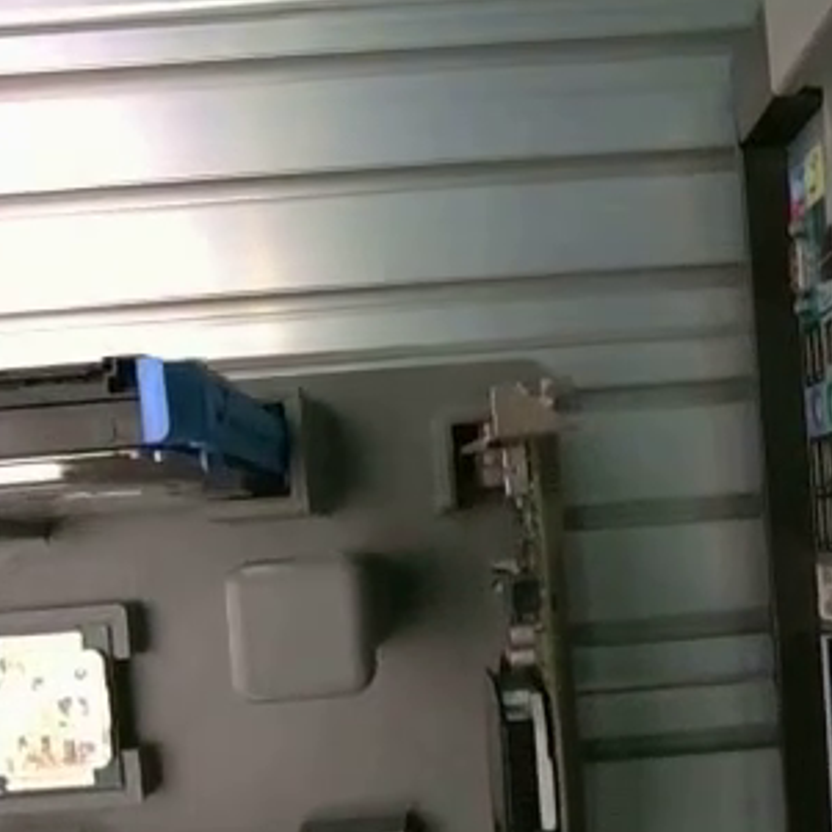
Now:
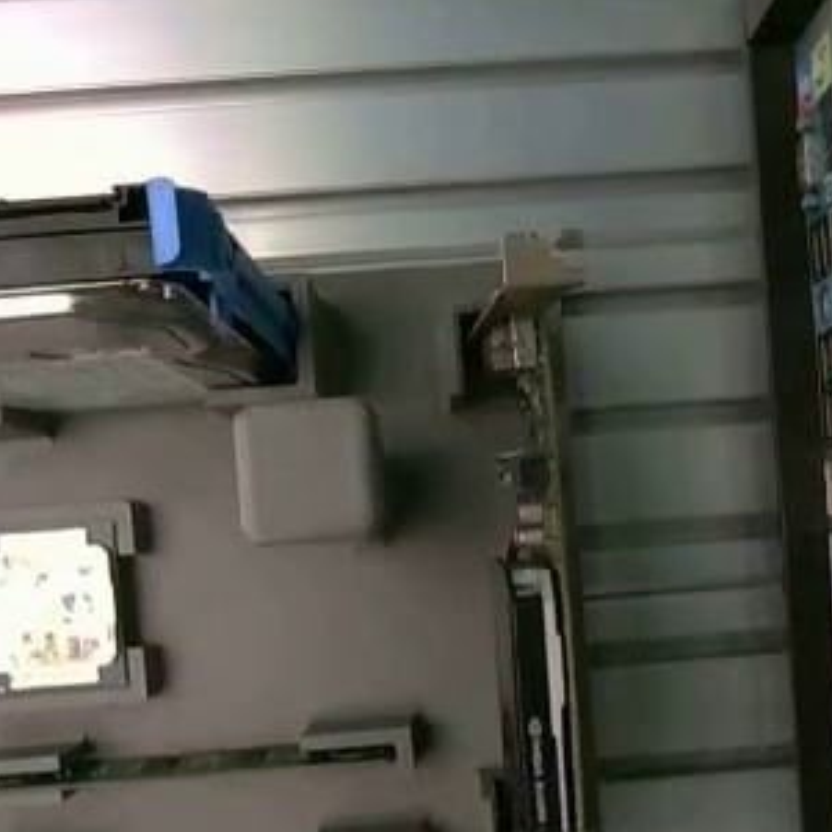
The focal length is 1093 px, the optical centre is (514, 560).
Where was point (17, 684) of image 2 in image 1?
[13, 786]
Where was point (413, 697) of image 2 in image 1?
[407, 795]
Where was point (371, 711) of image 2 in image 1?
[365, 811]
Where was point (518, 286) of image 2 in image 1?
[508, 435]
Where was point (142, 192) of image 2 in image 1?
[131, 364]
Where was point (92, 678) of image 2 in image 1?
[88, 781]
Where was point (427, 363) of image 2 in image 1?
[420, 463]
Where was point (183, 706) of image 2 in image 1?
[179, 805]
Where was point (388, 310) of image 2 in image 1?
[383, 408]
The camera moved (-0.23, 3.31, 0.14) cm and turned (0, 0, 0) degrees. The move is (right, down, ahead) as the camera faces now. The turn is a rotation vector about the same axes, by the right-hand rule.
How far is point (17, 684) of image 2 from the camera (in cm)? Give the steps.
Match in image 1: (13, 786)
Lens distortion: small
Corrected for the turn = (13, 786) rotated by (0, 0, 0) degrees = (13, 786)
Parallax in y = 786 - 684 = 102 px
Pixels from centre = 786 - 560 = 226 px
Depth = (focal length * move down - pixels from centre * move ahead) / parallax = (1093 * 3.31 - 226 * 0.14) / 102 = (3617.83 - 31.64) / 102 = 3586.19 / 102 = 35.2 cm
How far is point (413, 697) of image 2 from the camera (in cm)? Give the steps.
Match in image 1: (407, 795)
Lens distortion: small
Corrected for the turn = (407, 795) rotated by (0, 0, 0) degrees = (407, 795)
Parallax in y = 795 - 697 = 98 px
Pixels from centre = 795 - 560 = 235 px
Depth = (focal length * move down - pixels from centre * move ahead) / parallax = (1093 * 3.31 - 235 * 0.14) / 98 = (3617.83 - 32.9) / 98 = 3584.93 / 98 = 36.6 cm
